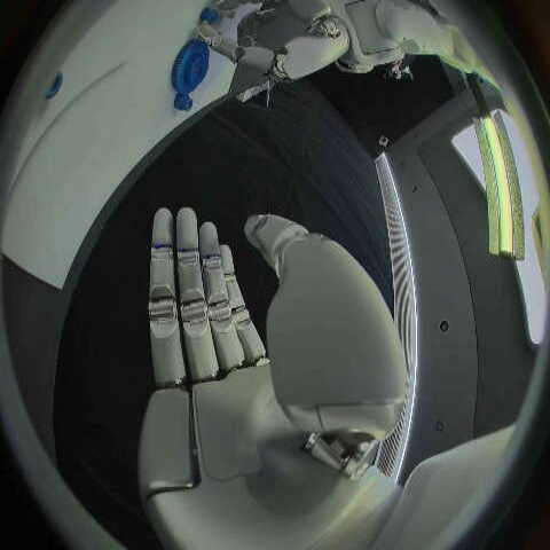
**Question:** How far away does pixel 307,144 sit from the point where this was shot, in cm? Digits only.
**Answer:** 99

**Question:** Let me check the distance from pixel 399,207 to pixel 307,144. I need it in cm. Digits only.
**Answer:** 147

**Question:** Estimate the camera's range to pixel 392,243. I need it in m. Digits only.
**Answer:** 1.51

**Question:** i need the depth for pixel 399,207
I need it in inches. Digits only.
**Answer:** 60

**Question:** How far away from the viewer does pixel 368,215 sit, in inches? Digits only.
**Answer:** 52

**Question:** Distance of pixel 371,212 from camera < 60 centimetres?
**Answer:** no

